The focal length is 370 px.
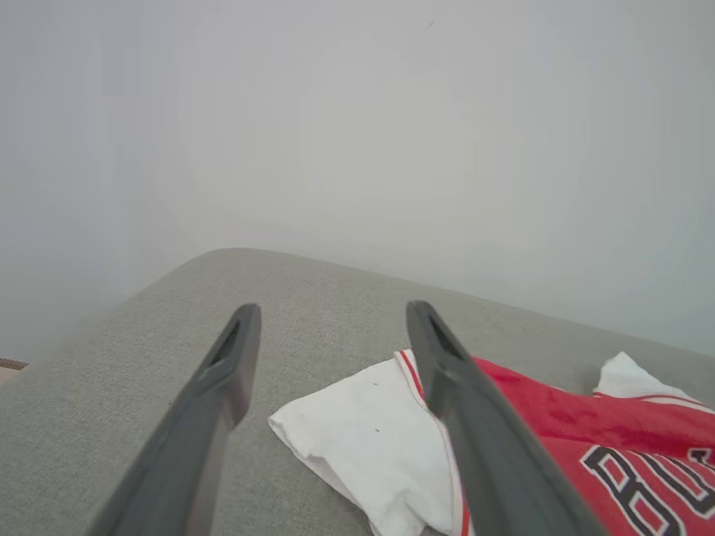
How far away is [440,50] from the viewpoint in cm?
51.6

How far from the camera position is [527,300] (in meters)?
0.664

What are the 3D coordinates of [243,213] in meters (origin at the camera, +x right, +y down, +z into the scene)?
(-0.216, -0.103, 0.677)

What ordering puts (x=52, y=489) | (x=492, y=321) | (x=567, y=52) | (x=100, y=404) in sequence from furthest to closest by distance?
(x=567, y=52) → (x=492, y=321) → (x=100, y=404) → (x=52, y=489)

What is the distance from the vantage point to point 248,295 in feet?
1.356

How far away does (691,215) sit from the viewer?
56.7 cm

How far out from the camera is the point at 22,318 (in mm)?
614

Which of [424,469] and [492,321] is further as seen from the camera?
[492,321]

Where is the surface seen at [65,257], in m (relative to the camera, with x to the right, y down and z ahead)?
(-0.564, -0.019, 0.664)

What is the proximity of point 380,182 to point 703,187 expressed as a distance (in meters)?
0.484

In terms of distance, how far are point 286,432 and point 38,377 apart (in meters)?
0.218

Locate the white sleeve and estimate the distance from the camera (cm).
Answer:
(368,439), 25.7 cm

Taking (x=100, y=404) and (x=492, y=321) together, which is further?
(x=492, y=321)

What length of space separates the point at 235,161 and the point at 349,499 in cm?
56.7

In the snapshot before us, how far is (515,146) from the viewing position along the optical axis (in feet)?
1.835

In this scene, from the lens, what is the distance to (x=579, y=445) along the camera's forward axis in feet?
0.804

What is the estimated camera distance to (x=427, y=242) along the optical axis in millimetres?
647

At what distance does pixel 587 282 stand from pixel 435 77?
0.425m
